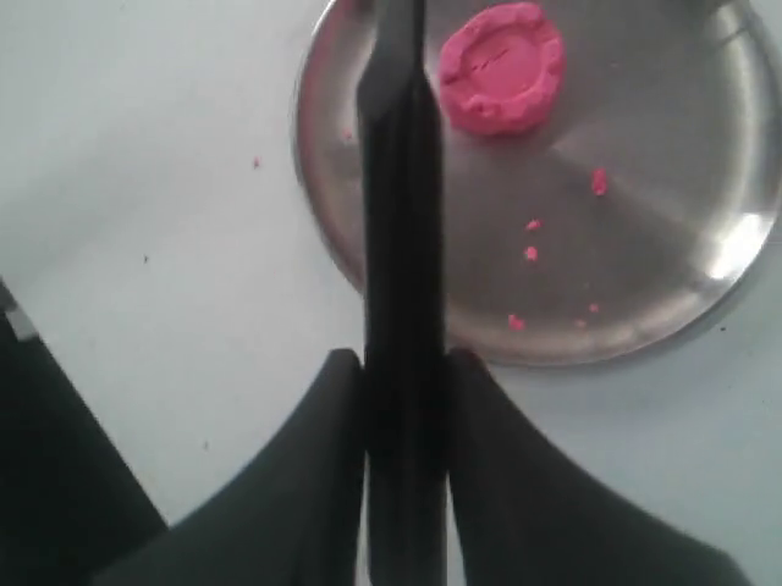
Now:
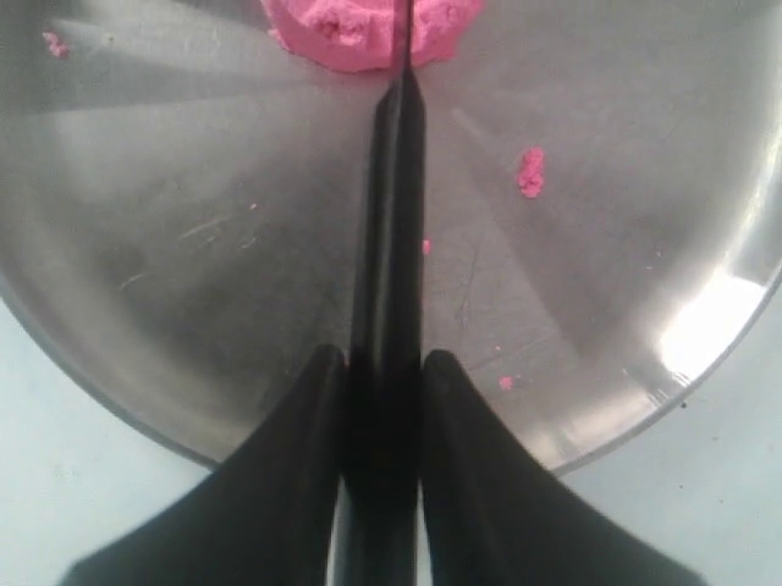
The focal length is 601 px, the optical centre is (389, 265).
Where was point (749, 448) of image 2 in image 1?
[735, 383]
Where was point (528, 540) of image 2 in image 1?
on the gripper
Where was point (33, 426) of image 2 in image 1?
[315, 331]
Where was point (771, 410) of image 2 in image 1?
[750, 360]
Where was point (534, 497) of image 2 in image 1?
on the gripper
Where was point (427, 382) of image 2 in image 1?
on the gripper
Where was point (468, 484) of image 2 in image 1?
on the gripper
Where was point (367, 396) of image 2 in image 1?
on the gripper
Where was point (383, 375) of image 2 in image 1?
on the gripper
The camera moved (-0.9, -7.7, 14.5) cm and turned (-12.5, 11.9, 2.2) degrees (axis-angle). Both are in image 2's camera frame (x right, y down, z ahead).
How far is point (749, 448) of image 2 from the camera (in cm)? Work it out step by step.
Same point in image 1: (735, 383)
Lens distortion: small
Without the rotation = (735, 383) rotated by (12.5, -11.9, -2.2) degrees = (582, 236)
Shift in y = 236 − 448 = -212 px
Pixels from centre = 236 − 265 = -29 px
Depth = (focal length × move down − pixels from centre × move ahead) / shift = (601 × (-7.7) − (-29) × 14.5) / (-212) = (-4627.7 − (-420.5)) / (-212) = -4207.2 / (-212) = 19.8 cm
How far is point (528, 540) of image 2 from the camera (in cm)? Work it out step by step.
Same point in image 1: it moves with the camera, so can't triangulate
Estimated depth ≈ 6.4 cm
